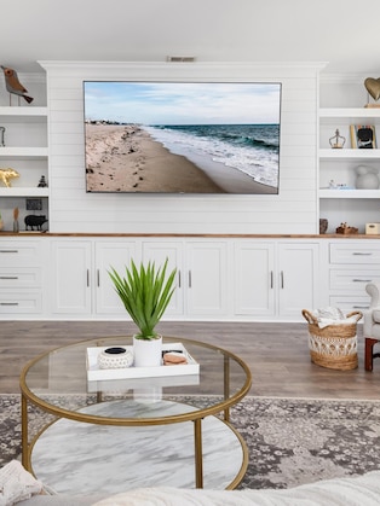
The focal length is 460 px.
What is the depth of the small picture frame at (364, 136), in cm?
503.1
